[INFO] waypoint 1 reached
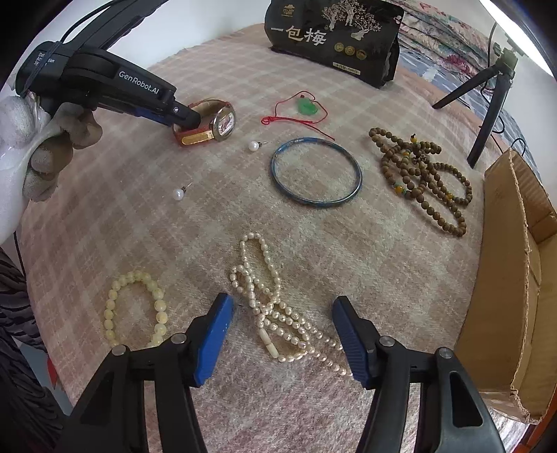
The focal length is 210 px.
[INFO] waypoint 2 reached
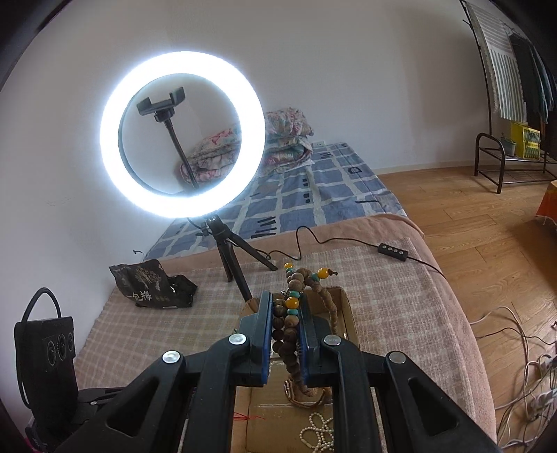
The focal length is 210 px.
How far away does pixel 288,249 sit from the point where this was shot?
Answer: 54 cm.
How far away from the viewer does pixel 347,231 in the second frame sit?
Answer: 52 cm.
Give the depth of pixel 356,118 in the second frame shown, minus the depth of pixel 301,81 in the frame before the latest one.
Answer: 108 cm.
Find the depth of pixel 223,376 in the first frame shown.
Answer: 10 cm.
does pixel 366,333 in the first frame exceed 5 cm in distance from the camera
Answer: Yes.
